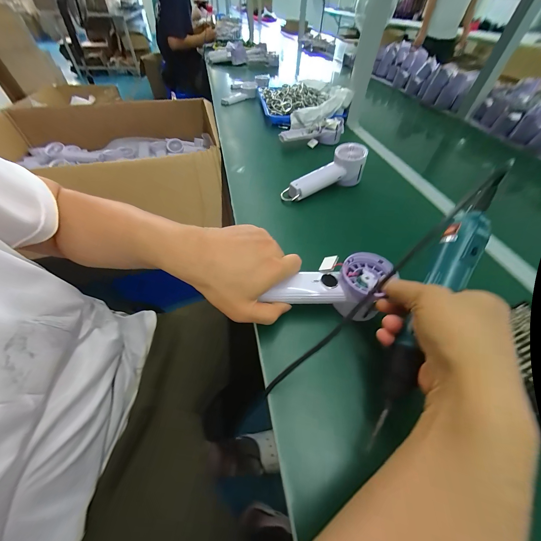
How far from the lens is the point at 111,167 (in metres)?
0.60

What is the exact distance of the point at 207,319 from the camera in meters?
0.50

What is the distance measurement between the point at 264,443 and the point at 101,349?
682 mm

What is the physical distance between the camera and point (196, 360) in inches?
18.36

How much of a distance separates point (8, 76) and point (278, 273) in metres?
2.24

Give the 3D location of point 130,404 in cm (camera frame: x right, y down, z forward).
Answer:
(-19.8, 18.9, 32.7)

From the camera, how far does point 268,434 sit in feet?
2.58

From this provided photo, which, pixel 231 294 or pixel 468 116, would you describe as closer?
pixel 231 294

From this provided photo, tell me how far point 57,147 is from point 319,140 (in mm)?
894

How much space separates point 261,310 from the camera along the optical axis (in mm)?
246

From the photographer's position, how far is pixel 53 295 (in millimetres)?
250

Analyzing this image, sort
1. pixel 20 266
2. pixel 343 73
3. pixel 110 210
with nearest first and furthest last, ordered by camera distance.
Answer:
pixel 20 266, pixel 110 210, pixel 343 73

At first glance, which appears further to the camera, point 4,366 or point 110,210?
point 110,210

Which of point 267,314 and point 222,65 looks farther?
point 222,65

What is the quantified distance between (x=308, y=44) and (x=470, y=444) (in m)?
2.70

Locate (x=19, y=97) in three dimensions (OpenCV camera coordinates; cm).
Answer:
(-151.9, -104.8, 139.9)

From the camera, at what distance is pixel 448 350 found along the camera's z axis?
15.9 centimetres

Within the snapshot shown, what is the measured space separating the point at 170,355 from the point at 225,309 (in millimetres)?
293

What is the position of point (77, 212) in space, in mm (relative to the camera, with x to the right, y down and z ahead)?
(-240, -72, 288)

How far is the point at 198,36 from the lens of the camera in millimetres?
1621

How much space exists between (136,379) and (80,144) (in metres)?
1.07

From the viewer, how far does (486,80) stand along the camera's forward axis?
2.375ft

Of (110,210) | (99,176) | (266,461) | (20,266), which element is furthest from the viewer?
(266,461)
